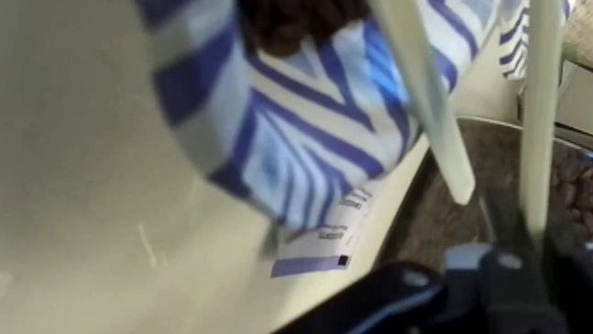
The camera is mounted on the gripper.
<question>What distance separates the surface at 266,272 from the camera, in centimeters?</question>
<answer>About 20.8 cm</answer>
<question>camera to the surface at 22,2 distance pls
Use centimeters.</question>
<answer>About 9.9 cm</answer>
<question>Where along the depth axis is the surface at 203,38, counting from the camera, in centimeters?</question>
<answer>About 7.3 cm</answer>
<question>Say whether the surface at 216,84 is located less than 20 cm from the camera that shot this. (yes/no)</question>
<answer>Yes</answer>
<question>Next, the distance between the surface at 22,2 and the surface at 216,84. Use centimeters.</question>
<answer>About 3.8 cm</answer>
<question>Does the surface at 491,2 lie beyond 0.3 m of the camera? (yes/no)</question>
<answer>No</answer>
